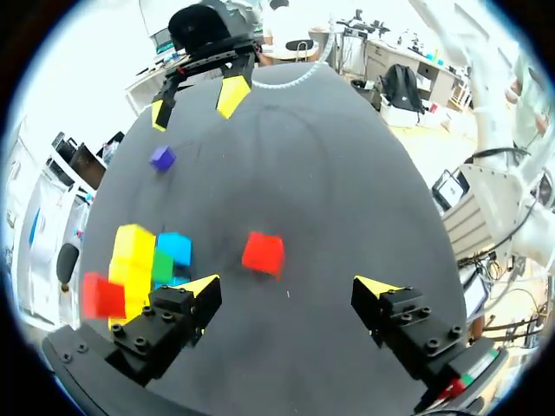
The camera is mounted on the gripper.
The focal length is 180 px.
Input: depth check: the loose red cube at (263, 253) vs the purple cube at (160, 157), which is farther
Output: the purple cube
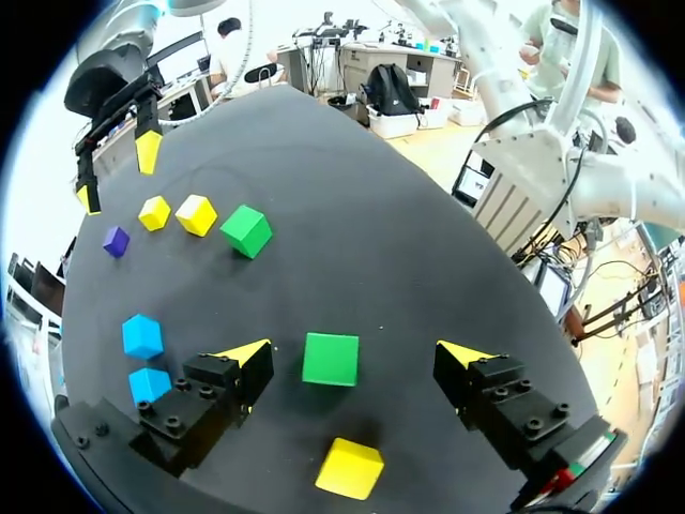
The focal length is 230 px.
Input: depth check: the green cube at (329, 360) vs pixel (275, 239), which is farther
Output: pixel (275, 239)
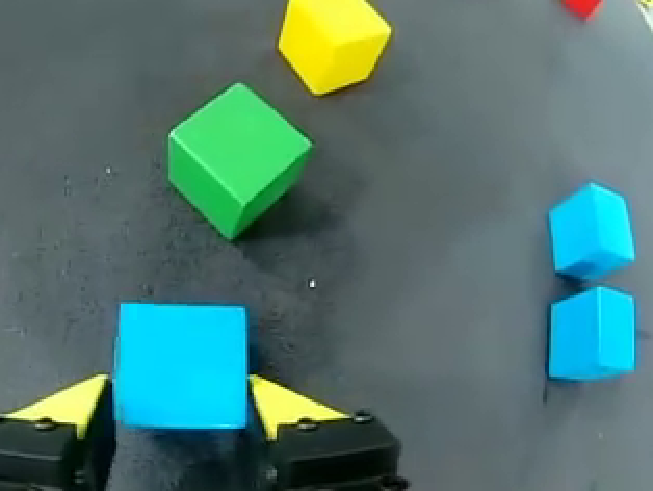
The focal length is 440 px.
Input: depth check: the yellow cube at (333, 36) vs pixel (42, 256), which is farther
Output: the yellow cube at (333, 36)
